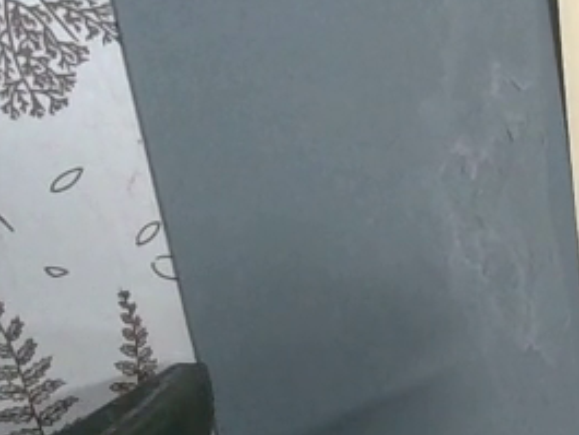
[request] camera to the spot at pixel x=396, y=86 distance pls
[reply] approx. 6.6 in
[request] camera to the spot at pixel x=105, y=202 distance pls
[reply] approx. 5.8 in
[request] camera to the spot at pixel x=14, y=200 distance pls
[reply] approx. 5.6 in
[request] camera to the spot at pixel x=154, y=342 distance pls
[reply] approx. 5.9 in
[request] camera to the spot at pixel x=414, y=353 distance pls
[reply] approx. 6.8 in
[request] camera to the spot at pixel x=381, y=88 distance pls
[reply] approx. 6.5 in
